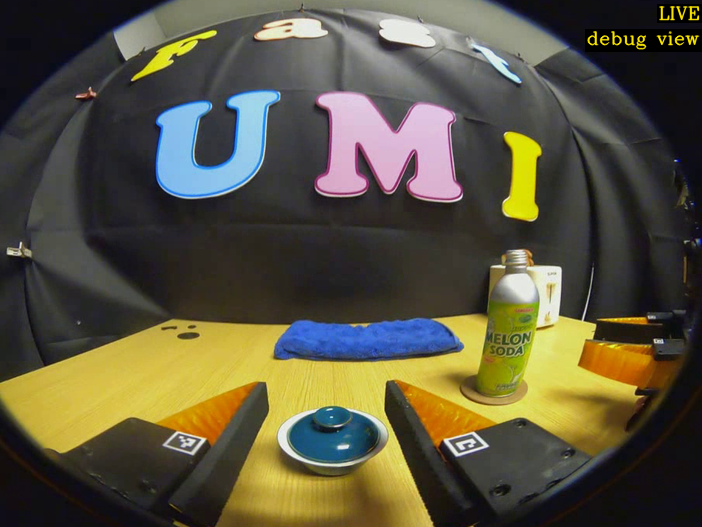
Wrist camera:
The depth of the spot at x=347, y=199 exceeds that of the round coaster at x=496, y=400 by 36 centimetres.
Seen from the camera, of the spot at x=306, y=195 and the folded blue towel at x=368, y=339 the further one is the spot at x=306, y=195.
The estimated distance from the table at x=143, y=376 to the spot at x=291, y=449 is 31 centimetres.
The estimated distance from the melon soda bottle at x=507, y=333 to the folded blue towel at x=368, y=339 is 26 centimetres.
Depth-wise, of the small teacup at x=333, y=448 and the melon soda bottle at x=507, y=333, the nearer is the small teacup.
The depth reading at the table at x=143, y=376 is 24 centimetres.
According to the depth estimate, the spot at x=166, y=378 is 26 centimetres from the camera.
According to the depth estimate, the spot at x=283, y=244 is 58 centimetres from the camera.
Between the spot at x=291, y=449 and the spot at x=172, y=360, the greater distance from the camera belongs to the spot at x=172, y=360.
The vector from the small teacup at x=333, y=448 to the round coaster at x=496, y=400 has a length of 21 centimetres.
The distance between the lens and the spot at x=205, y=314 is 60 centimetres.
